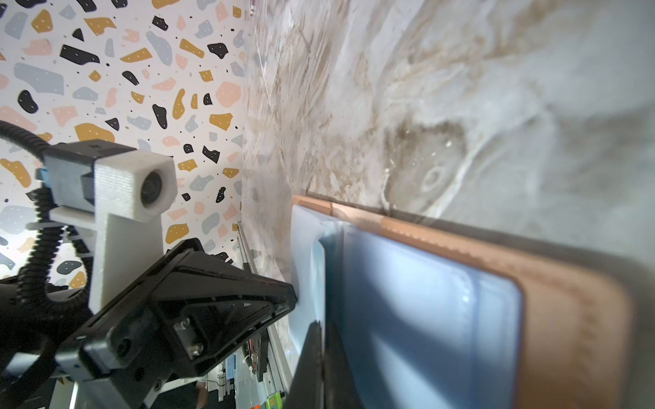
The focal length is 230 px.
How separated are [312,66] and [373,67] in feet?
0.24

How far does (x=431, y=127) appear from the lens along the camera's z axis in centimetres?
7.2

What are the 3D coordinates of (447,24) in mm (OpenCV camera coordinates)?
(36, -48, 67)

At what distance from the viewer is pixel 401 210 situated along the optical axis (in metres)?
0.08

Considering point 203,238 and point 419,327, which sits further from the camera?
point 203,238

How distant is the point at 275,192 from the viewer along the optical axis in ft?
0.83

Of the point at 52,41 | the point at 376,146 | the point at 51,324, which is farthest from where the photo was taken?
the point at 52,41

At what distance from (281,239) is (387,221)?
158 millimetres

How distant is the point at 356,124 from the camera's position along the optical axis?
0.11 m

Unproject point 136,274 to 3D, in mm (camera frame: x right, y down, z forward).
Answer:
(-122, 44, 149)

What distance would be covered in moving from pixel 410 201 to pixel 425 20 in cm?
5.5

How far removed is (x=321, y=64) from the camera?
0.14 meters

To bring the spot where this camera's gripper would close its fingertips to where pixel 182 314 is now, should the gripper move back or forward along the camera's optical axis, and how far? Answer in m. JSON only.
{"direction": "forward", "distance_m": 0.043}

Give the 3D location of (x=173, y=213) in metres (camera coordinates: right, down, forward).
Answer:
(-0.381, 0.026, 0.582)

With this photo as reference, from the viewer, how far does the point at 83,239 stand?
136 mm

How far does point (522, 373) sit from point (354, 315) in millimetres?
60

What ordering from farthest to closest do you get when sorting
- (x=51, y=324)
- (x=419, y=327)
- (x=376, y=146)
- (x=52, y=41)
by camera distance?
(x=52, y=41)
(x=51, y=324)
(x=376, y=146)
(x=419, y=327)

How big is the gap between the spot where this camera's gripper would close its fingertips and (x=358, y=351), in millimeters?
18

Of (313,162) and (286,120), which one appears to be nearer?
(313,162)

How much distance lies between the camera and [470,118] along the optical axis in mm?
61

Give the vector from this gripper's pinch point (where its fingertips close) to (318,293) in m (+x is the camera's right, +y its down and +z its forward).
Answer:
(-0.002, -0.010, 0.014)

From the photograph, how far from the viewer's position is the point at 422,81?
75 millimetres

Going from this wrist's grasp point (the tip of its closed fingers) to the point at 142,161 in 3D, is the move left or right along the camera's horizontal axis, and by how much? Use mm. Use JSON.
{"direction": "left", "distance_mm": 95}

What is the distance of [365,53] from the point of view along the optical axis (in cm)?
10.3

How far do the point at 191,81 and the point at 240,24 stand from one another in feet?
0.57

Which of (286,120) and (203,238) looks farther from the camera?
(203,238)

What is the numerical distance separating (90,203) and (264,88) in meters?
0.24
